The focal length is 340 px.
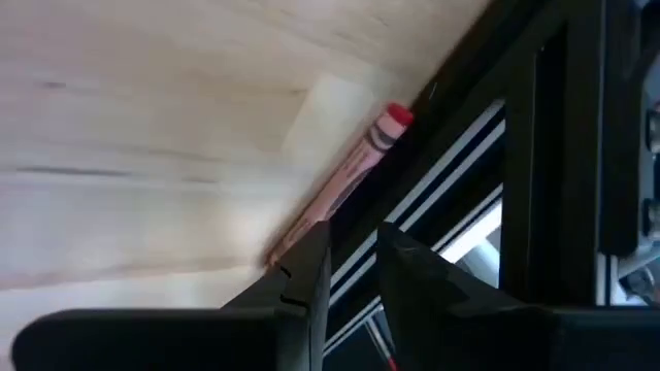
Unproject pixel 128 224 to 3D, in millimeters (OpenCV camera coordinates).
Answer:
(-56, 11, 94)

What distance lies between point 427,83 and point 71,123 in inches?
3.49

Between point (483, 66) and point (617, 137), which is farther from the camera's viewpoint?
point (483, 66)

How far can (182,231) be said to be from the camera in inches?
4.13

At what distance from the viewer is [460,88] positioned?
10.0cm

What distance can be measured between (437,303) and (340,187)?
0.06 meters

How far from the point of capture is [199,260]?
0.12 meters

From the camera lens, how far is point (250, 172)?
0.320 feet

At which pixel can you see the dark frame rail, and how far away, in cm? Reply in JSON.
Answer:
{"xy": [465, 155], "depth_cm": 11.1}

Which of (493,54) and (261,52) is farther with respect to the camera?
(493,54)

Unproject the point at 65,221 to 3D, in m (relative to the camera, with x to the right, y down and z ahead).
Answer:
(-0.066, 0.010, 0.084)

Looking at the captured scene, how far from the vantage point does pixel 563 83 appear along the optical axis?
0.08 m

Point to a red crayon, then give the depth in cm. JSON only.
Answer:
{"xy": [345, 180], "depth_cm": 11.4}

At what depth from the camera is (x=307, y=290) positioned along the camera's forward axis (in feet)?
0.21

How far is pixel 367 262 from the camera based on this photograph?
0.480 feet

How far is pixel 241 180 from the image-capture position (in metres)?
0.10

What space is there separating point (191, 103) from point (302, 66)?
0.087ft

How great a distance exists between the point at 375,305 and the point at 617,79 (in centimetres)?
13.7

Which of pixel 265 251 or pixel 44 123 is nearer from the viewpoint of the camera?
pixel 44 123
